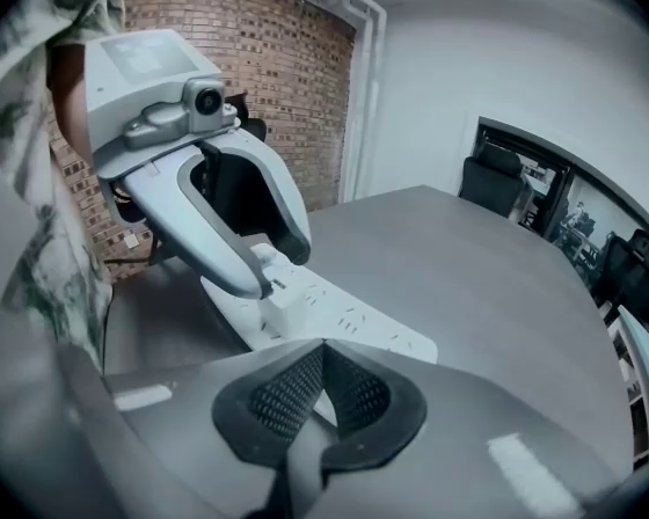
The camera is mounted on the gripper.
**Could you figure out which of the spot at 285,174 and the spot at 330,181 is farther away?**
spot at 330,181

**Give a pixel on the grey bench, and its distance along the optical axis in mm.**
474,275, 230 mm

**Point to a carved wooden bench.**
no carved wooden bench in this image

